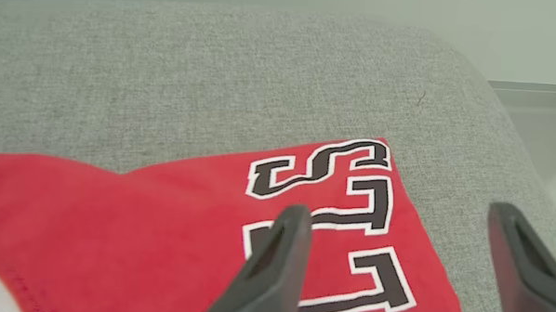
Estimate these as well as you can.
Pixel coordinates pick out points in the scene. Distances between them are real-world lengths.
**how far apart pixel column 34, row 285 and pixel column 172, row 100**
roughly 11.6 centimetres

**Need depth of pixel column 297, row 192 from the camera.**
roughly 18.7 centimetres

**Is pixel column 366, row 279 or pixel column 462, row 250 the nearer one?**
pixel column 366, row 279

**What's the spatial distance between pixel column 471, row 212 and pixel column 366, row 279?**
roughly 9.2 centimetres

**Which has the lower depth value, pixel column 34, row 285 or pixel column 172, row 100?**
pixel column 34, row 285

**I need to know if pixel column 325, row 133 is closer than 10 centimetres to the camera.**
no

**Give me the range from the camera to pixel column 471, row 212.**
roughly 22.4 centimetres

